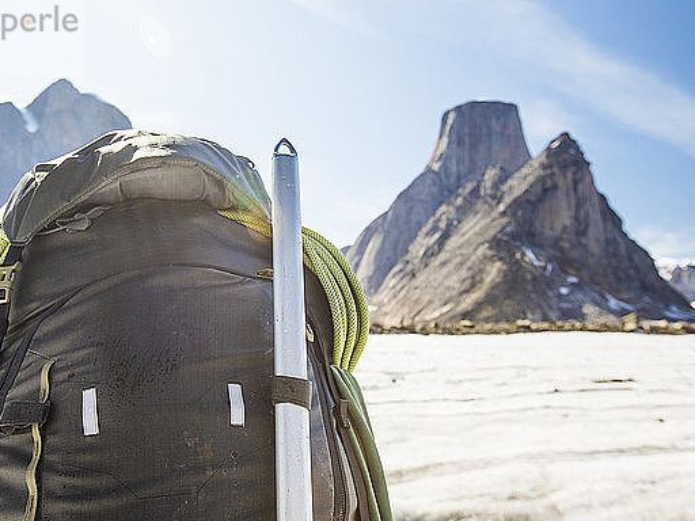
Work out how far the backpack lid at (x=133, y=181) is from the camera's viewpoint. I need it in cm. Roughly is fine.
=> Approx. 79 cm.
